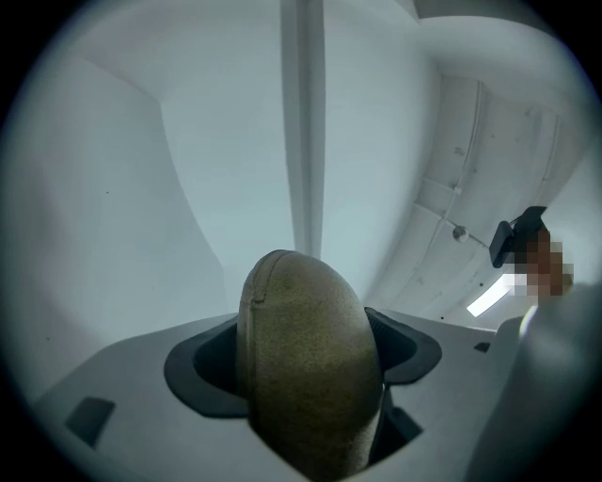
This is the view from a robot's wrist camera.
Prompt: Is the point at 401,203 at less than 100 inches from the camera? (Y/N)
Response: Y

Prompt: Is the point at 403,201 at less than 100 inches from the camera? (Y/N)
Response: Y

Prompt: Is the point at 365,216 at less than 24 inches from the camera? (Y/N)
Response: N

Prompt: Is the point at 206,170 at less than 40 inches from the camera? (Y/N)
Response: Y

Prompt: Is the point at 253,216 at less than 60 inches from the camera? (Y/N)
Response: Y

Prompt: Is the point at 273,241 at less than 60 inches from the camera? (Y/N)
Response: Y

